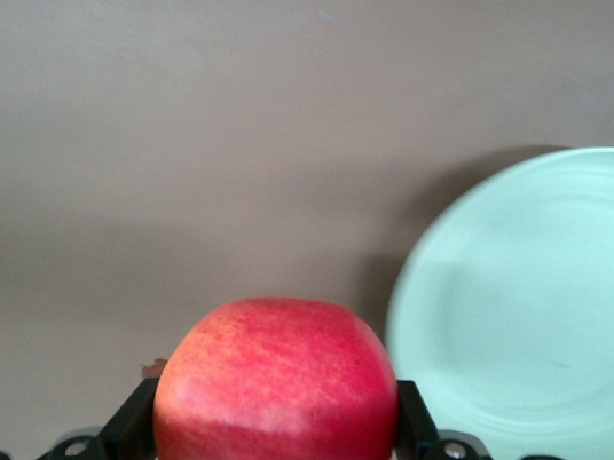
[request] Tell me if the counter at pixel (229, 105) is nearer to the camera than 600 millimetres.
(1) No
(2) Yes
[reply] (2)
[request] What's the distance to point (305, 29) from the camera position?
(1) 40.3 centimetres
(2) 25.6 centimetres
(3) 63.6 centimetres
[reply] (2)
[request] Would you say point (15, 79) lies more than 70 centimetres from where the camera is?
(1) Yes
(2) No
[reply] (2)
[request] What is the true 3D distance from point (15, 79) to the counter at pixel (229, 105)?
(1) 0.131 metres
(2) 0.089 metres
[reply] (1)
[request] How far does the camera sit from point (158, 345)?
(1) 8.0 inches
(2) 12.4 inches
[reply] (2)
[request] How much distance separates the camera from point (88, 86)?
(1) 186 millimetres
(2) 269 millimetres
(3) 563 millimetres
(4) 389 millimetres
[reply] (2)
